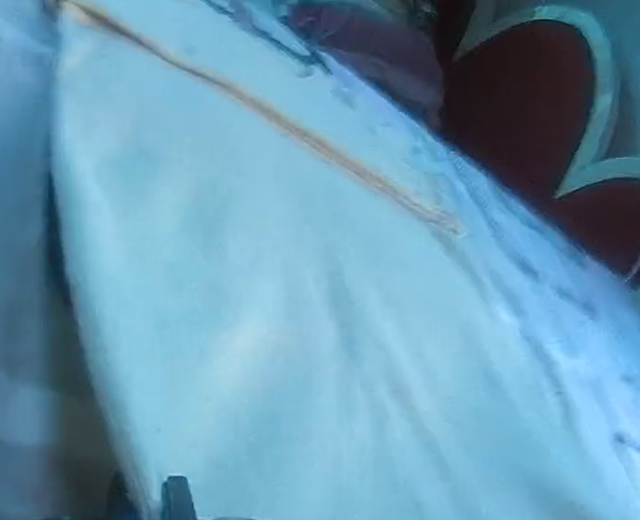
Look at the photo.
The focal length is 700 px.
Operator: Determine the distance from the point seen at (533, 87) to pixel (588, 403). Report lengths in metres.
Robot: roughly 1.42 m
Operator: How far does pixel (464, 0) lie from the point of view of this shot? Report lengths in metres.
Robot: Roughly 2.13 m from the viewpoint.
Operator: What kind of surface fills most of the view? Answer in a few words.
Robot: pale, light blue fabric
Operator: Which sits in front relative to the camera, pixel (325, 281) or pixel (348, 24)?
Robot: Pixel (325, 281) is closer.
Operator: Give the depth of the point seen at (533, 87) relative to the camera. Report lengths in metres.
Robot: Depth: 1.81 m.
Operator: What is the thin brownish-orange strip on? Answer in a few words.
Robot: on the pale fabric
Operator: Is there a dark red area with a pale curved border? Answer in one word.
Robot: Yes
